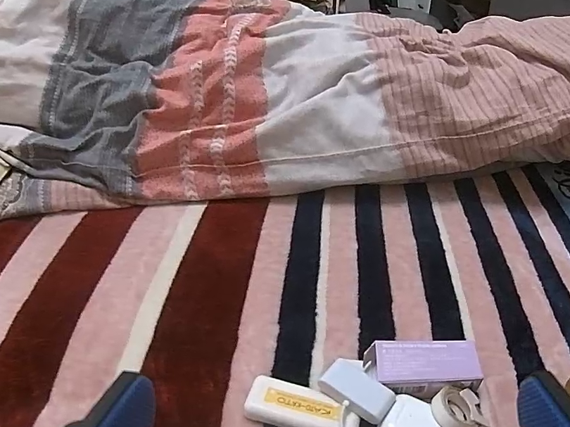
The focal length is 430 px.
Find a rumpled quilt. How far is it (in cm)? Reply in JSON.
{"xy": [269, 104], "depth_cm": 49.4}
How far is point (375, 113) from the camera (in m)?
0.505
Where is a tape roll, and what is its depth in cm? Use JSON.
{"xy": [455, 410], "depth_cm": 29.2}
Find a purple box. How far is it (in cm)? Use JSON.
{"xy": [423, 362], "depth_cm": 32.0}
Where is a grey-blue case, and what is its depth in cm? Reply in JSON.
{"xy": [357, 392], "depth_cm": 29.5}
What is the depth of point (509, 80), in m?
0.498
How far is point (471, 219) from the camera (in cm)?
51.8
